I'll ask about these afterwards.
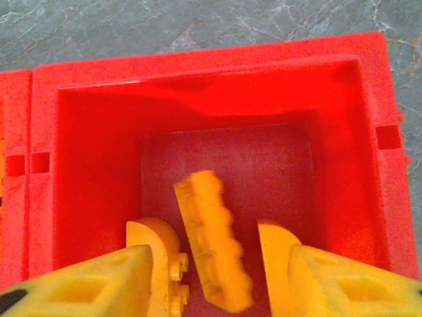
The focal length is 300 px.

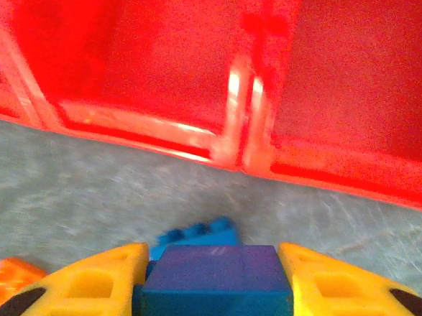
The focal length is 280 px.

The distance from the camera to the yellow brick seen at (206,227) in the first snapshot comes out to 13.5 cm.
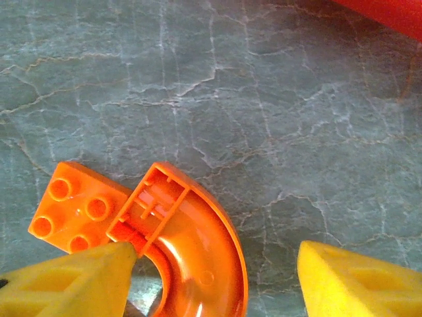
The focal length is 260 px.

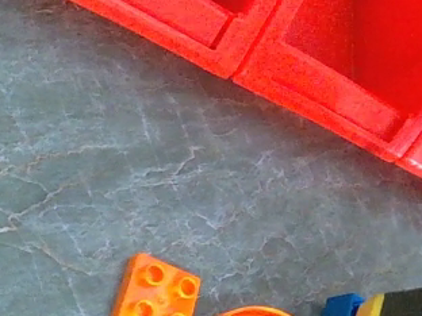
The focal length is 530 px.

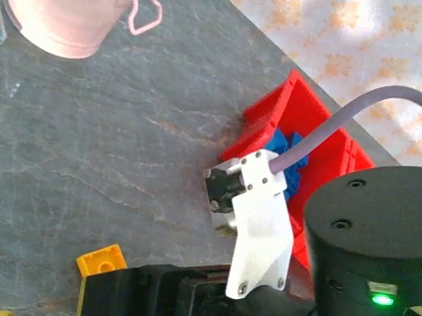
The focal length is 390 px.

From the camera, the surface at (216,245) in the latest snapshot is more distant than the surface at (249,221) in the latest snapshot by 17.9 cm.
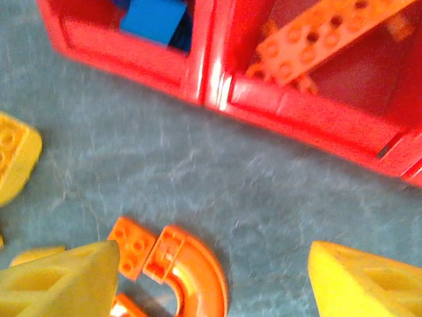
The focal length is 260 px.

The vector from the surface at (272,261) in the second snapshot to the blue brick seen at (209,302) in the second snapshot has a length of 2.4 cm.
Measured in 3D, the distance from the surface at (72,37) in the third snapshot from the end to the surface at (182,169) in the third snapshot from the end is 7.9 cm.
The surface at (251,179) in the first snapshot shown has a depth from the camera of 16.6 cm.
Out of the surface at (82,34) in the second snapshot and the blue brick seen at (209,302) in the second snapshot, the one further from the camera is the surface at (82,34) in the second snapshot.
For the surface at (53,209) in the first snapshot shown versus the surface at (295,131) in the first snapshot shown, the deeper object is the surface at (295,131) in the first snapshot shown.
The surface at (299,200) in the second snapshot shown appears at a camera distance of 17.6 cm.
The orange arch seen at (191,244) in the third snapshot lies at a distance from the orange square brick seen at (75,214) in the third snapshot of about 4.6 cm.
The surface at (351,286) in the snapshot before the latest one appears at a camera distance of 11.4 cm.
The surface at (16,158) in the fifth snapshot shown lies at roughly 28.1 cm from the camera.
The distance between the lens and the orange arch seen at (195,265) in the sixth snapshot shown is 16.7 cm.
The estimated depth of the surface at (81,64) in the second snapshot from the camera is 17.4 cm.
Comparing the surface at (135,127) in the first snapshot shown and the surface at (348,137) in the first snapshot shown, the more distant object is the surface at (135,127) in the first snapshot shown.
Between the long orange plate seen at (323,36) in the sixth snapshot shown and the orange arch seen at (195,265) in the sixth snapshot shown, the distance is 16.5 cm.
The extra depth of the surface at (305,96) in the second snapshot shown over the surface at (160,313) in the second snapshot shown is 11.1 cm.
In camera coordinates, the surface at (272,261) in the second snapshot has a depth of 8.2 cm.
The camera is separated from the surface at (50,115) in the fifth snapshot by 31.6 cm.
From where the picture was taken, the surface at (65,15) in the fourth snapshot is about 25.6 cm away.
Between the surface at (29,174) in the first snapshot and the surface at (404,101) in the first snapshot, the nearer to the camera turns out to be the surface at (29,174) in the first snapshot.
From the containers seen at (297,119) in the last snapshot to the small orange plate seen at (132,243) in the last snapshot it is 13.4 cm.
